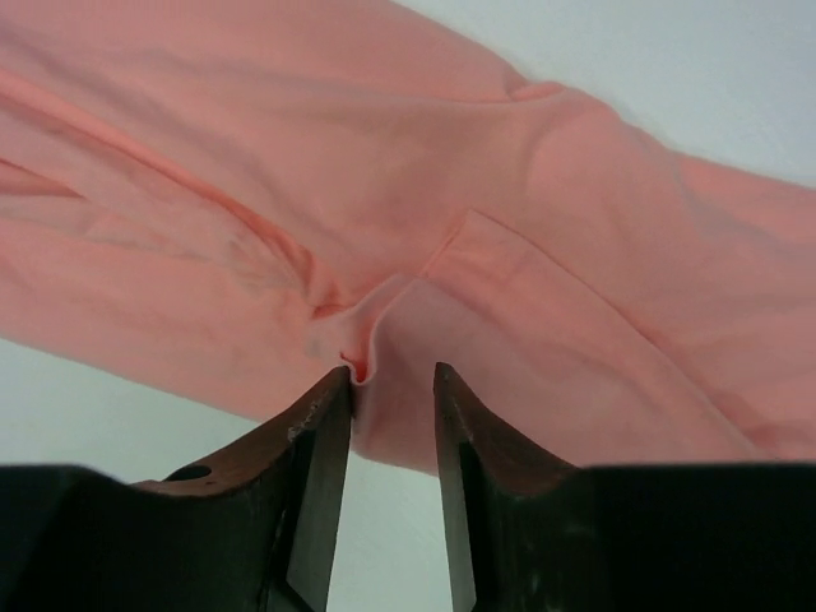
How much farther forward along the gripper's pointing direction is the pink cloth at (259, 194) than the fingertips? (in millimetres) Around 83 millimetres
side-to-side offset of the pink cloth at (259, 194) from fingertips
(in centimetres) Left: 5.4 centimetres
